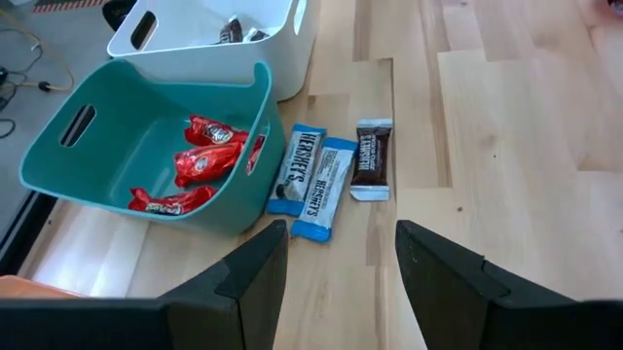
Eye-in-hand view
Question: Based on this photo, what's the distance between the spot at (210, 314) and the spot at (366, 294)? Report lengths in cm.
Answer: 19.4 cm.

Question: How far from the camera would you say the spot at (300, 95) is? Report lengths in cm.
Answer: 33.4 cm.

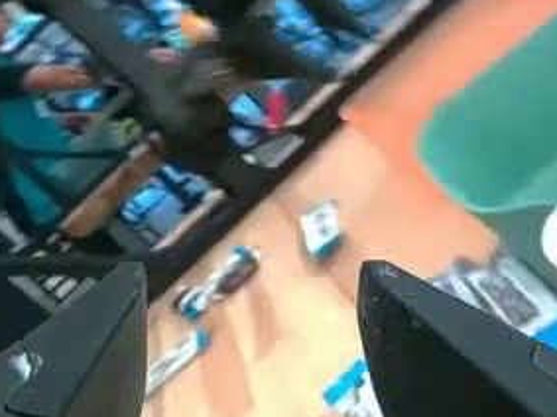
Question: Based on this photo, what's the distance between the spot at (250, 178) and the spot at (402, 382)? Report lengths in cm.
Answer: 67.3 cm.

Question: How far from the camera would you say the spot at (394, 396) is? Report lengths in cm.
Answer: 9.8 cm.

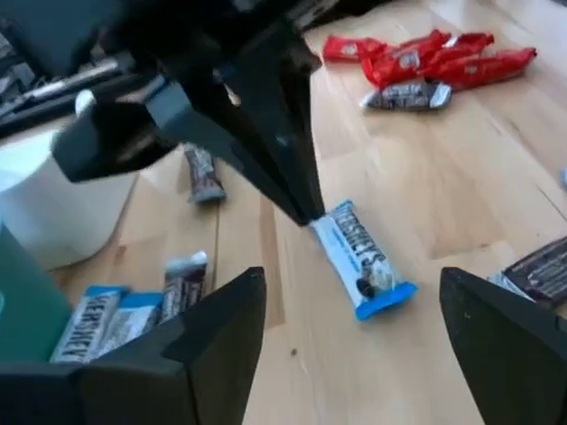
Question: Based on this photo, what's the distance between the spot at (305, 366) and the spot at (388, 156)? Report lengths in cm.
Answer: 16.6 cm.

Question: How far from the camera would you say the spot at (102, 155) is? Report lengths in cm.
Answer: 19.1 cm.

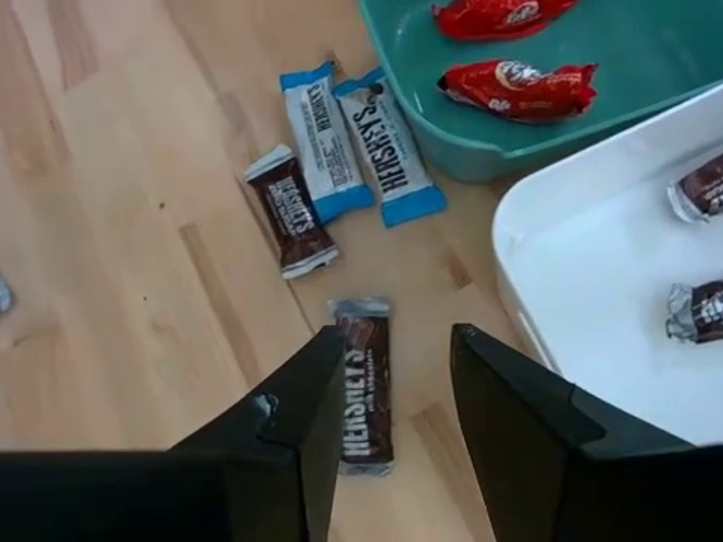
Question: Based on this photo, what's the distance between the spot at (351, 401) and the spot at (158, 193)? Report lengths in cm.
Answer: 17.0 cm.

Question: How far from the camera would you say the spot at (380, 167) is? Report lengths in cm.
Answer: 26.3 cm.

